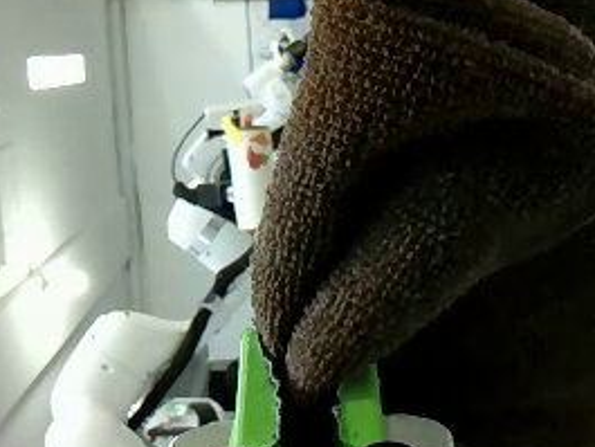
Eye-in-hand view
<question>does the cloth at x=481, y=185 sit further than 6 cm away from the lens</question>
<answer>yes</answer>
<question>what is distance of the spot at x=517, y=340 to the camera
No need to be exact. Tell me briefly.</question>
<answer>The depth is 14 cm.</answer>
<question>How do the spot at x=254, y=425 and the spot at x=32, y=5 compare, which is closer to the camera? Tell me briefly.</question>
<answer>The spot at x=254, y=425 is closest.</answer>
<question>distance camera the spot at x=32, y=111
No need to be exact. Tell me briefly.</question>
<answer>Roughly 410 cm from the viewpoint.</answer>
